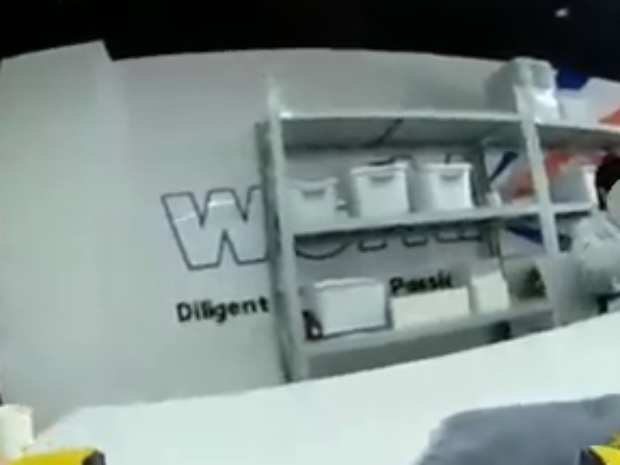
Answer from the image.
Distance of the point at [519, 219] from the lens? Tell me briefly.

Maybe 2.98 m.

Distance of the point at [430, 364] from the lens? Tell me briefly.

Maybe 0.95 m.

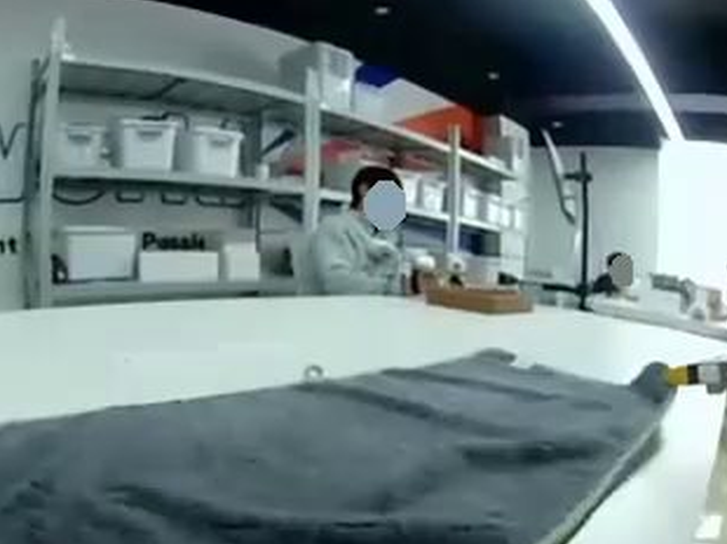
Distance of the point at [519, 64] from the lens? Tell me briefly.

Maybe 4.16 m.

Distance of the point at [132, 188] from the lens? Tell me briefly.

Maybe 2.71 m.

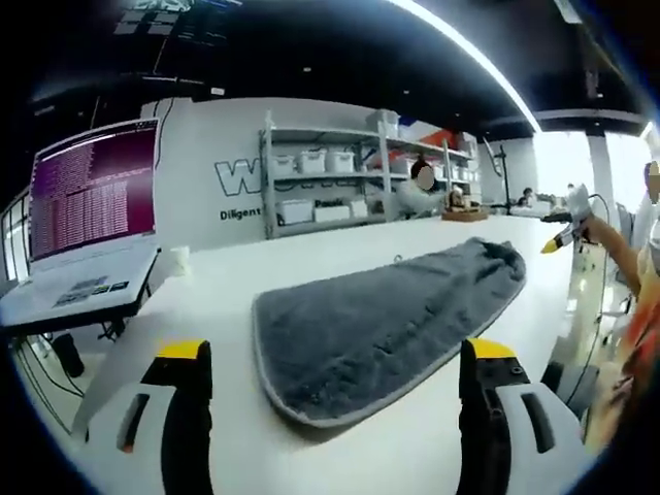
Distance of the point at [281, 101] from the lens? Tell me briefly.

Maybe 2.57 m.

Distance of the point at [169, 194] from the lens? Tell me briefly.

Maybe 2.05 m.

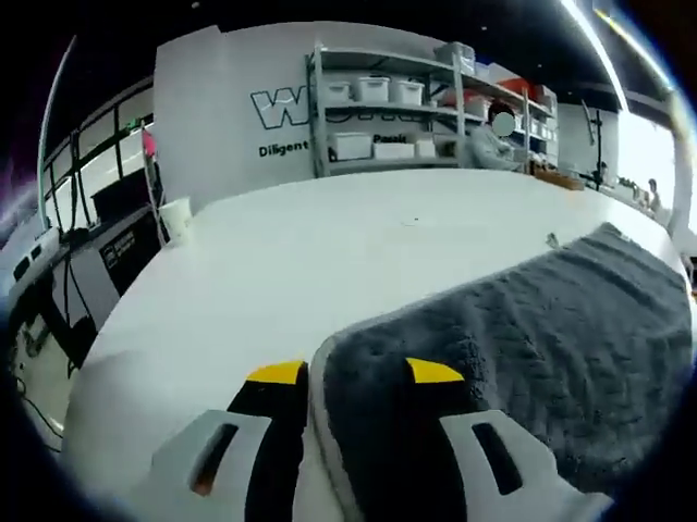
Distance of the point at [416, 95] from the lens? Tell me briefly.

Maybe 1.74 m.

Distance of the point at [427, 342] from the lens? Tell me briefly.

Maybe 0.14 m.

